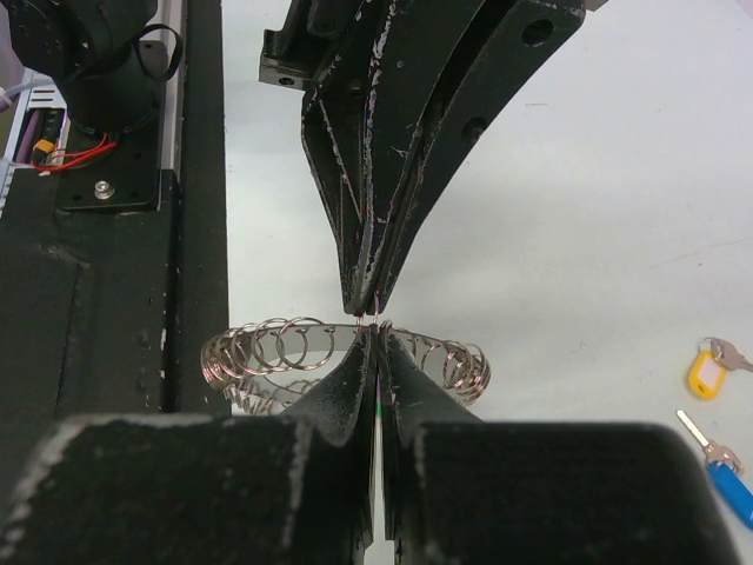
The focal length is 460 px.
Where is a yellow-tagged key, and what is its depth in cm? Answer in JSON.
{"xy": [707, 376], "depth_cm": 33.9}
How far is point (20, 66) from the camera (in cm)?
41.0
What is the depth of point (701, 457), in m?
0.32
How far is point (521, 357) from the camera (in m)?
0.34
